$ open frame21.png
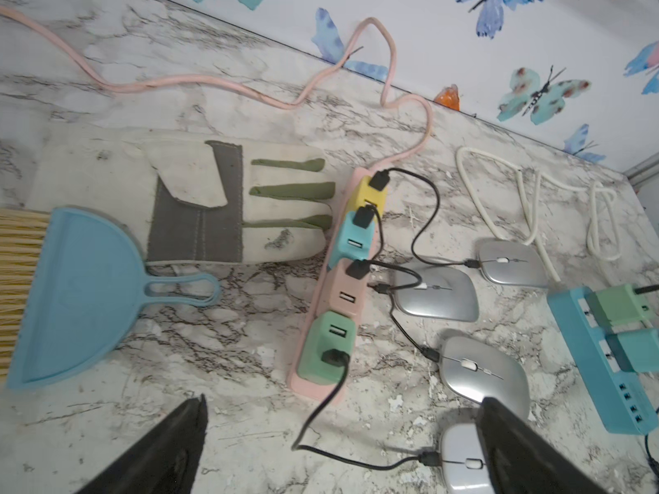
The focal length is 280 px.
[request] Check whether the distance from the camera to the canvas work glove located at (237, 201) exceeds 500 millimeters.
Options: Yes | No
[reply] No
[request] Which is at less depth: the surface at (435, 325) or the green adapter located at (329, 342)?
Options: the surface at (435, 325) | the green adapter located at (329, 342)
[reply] the green adapter located at (329, 342)
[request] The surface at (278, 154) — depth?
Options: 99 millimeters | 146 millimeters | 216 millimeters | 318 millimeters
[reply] 318 millimeters
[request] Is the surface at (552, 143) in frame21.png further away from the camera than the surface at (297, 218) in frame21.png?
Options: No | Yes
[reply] Yes
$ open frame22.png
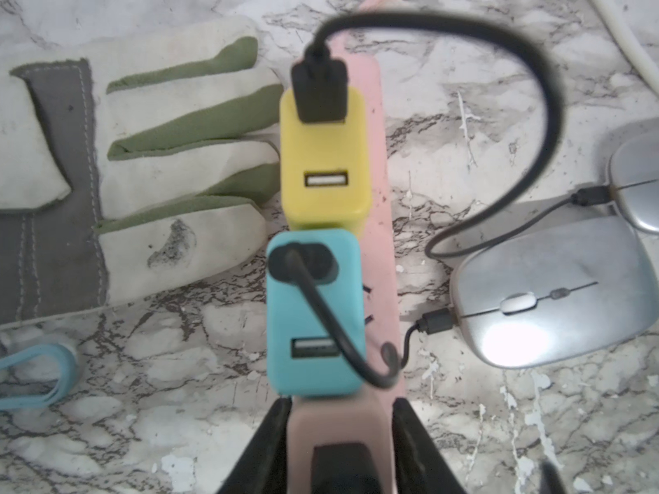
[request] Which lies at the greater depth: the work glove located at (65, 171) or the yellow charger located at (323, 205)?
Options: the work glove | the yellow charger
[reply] the work glove
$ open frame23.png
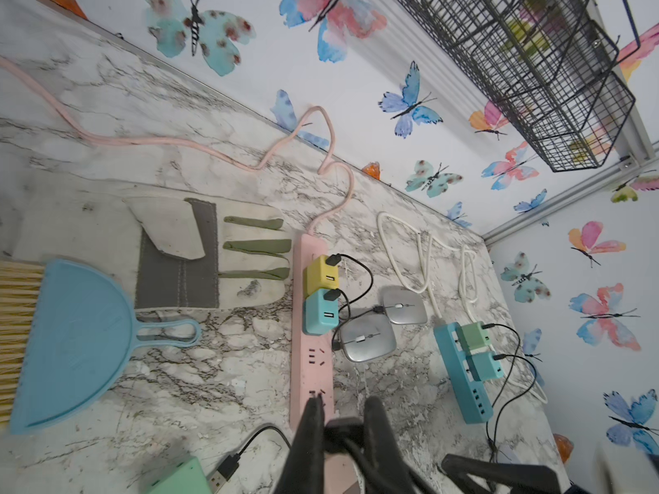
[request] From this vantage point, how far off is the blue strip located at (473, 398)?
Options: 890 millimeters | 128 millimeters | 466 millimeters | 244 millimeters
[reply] 466 millimeters
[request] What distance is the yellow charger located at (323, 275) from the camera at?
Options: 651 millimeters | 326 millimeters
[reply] 326 millimeters
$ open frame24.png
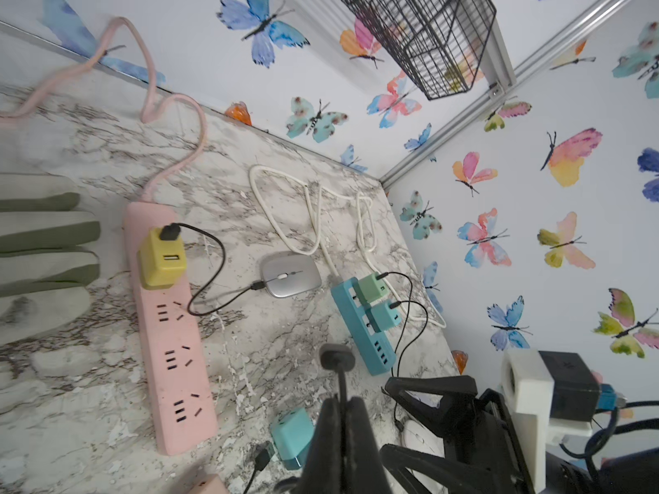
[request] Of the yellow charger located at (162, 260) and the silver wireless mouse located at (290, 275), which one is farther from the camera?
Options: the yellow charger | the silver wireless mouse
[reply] the silver wireless mouse
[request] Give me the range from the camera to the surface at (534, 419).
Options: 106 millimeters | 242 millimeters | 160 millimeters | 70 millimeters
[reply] 160 millimeters
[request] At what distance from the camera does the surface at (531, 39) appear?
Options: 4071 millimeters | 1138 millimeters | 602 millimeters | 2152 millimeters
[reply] 602 millimeters
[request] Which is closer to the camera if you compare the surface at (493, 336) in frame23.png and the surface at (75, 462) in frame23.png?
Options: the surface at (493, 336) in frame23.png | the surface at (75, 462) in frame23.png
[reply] the surface at (75, 462) in frame23.png
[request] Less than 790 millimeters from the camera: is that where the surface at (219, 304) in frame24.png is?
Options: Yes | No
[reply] Yes
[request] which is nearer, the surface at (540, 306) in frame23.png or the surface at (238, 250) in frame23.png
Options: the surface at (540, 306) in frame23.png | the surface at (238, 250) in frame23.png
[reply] the surface at (238, 250) in frame23.png
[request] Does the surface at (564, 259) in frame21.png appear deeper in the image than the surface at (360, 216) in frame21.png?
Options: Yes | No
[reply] Yes
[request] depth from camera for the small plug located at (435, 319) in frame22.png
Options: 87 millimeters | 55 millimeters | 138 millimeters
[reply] 138 millimeters
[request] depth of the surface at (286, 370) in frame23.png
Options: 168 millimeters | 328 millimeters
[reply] 328 millimeters
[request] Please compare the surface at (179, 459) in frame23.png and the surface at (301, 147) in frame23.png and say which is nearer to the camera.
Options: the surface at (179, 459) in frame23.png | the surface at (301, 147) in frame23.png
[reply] the surface at (179, 459) in frame23.png
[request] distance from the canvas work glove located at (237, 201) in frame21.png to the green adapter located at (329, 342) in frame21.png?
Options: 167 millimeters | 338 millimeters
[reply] 167 millimeters
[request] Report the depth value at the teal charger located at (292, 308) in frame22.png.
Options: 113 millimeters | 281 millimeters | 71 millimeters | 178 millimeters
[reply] 71 millimeters
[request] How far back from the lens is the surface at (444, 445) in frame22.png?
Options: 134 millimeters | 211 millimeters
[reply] 134 millimeters
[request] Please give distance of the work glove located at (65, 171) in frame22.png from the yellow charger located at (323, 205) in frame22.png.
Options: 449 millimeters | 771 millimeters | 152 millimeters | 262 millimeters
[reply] 152 millimeters
